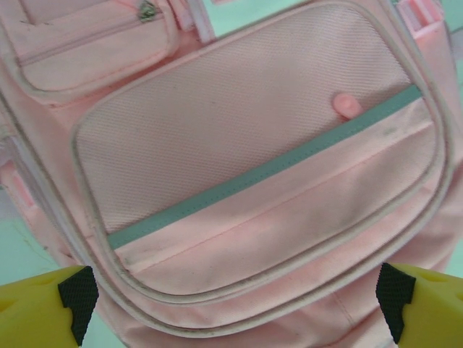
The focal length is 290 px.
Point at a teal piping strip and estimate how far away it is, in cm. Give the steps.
Pixel: (219, 192)
Edge pixels: (110, 244), (420, 92)
Size in pixels = sqrt((420 - 110)**2 + (244 - 92)**2) = 345 px
Actual size ~ 21.5 cm
Depth = focal length * actual size / size in pixels = 290 * 21.5 / 345 = 18.1 cm
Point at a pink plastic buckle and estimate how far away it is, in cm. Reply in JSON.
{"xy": [422, 14], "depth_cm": 21.1}
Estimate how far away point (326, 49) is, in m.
0.194
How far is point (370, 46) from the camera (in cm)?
19.6
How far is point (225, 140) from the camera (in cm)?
17.9
